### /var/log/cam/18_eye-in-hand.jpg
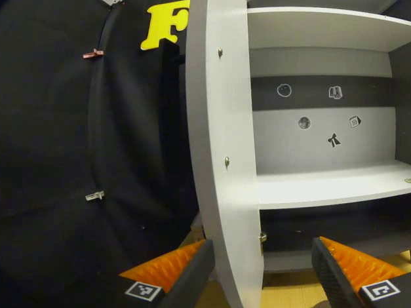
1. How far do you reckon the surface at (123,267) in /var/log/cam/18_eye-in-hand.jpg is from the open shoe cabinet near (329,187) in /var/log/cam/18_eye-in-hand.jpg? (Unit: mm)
1063
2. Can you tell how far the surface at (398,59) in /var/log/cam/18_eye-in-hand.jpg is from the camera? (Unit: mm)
382
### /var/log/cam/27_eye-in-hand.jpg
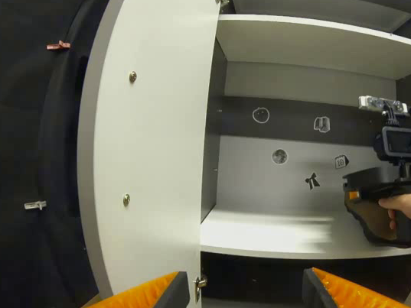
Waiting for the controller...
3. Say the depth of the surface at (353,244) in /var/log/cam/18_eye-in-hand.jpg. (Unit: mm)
408
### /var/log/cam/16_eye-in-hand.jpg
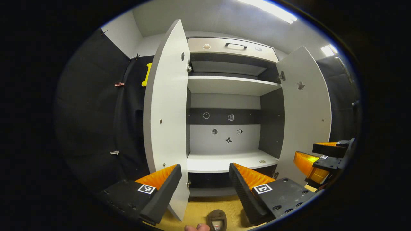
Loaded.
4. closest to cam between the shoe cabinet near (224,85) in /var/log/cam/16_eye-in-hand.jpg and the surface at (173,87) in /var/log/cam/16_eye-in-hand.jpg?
surface at (173,87) in /var/log/cam/16_eye-in-hand.jpg
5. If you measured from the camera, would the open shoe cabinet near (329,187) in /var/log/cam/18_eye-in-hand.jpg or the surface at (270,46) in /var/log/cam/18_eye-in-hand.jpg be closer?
open shoe cabinet near (329,187) in /var/log/cam/18_eye-in-hand.jpg
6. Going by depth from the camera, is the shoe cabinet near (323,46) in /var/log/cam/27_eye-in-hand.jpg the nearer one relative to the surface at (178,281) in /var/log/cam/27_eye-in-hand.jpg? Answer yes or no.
No.
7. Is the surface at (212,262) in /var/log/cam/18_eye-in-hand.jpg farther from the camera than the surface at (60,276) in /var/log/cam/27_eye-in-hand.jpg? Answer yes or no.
No.
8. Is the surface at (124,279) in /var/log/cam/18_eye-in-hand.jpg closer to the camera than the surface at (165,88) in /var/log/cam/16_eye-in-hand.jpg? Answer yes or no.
Yes.
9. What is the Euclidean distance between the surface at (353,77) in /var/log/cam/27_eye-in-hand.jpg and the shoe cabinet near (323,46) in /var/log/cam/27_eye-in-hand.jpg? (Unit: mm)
206
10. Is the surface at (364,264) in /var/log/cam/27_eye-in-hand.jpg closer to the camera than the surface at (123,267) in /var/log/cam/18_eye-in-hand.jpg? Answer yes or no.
Yes.
